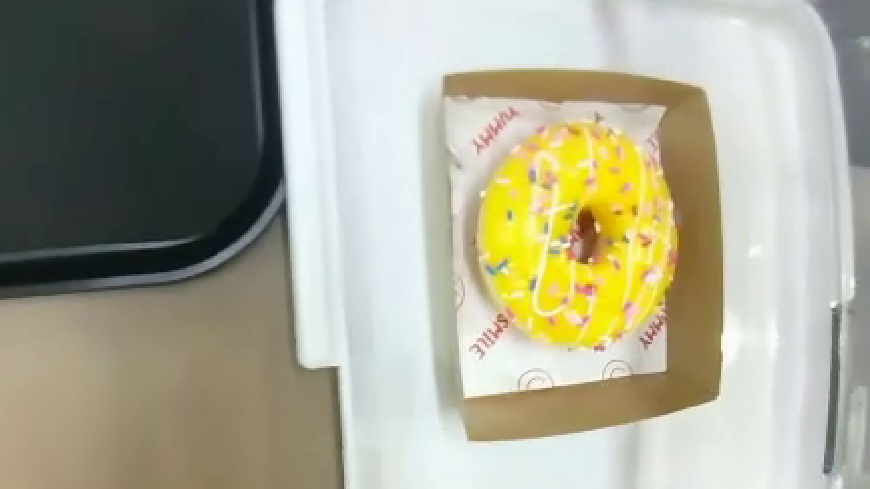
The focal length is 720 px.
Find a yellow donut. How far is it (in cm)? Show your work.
Pixel: (577, 179)
Edges: (577, 124), (577, 346)
Apparent size = 346 − 124 = 222 px
Actual size ≈ 9.0 cm
Distance = focal length × actual size ÷ apparent size = 720 × 9.0 ÷ 222 = 29.2 cm
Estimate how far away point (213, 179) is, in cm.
27.9
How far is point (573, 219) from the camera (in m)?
0.270
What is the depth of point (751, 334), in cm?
34.0
